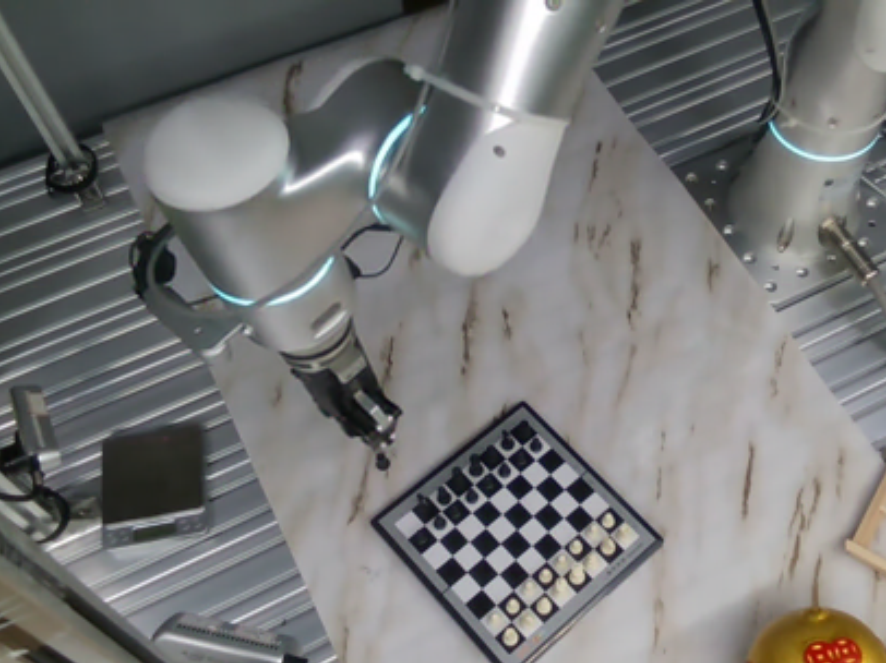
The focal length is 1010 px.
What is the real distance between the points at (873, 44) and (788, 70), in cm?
11.4
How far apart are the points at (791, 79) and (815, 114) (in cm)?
4.3
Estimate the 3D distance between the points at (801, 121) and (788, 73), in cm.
5.1
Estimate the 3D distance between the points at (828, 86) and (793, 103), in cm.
5.2
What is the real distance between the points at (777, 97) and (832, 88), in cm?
8.2
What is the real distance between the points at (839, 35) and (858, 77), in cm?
5.0
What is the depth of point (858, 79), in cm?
97.6
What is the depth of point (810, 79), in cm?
100.2
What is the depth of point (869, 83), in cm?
98.2
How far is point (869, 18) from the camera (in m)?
0.89
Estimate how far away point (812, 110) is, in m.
1.03
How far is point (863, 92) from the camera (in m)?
0.99
